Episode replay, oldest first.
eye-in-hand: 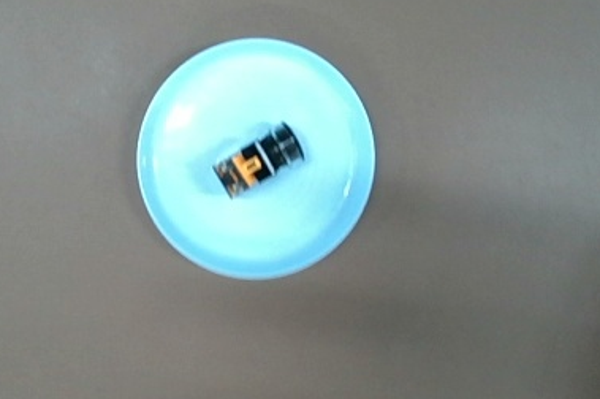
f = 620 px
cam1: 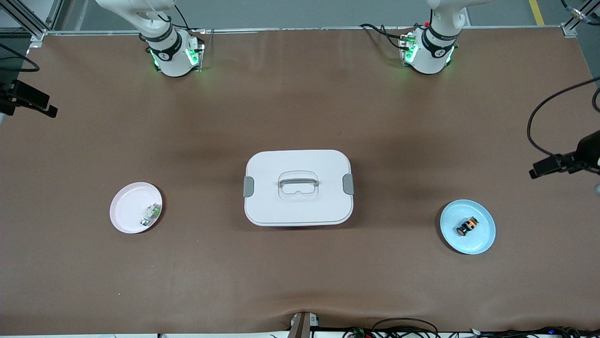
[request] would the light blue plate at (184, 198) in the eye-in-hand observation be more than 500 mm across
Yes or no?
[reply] No.
